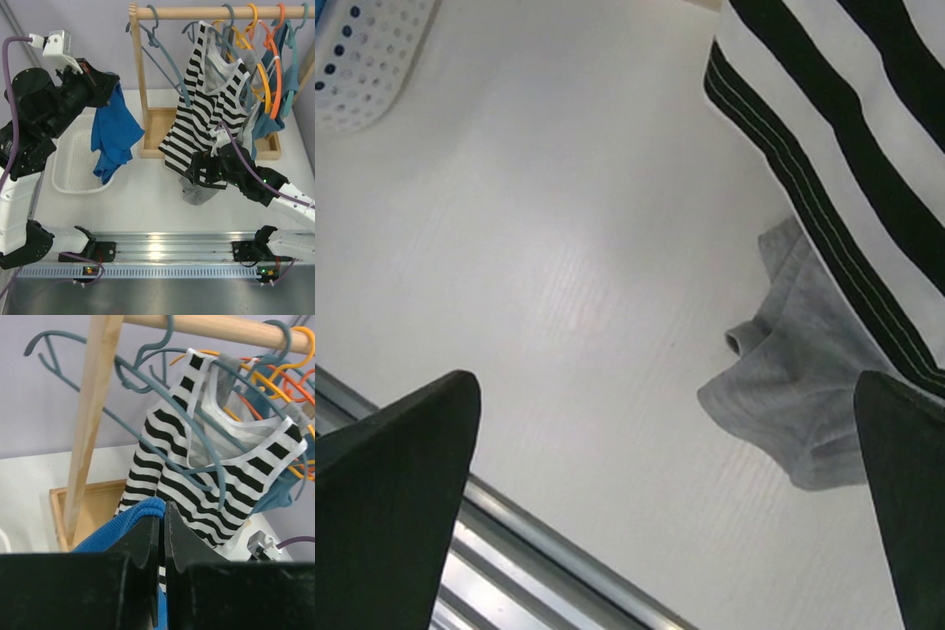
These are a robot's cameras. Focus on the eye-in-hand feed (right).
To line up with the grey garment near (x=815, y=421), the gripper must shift right.
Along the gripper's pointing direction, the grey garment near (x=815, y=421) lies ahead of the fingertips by 0.07 m.
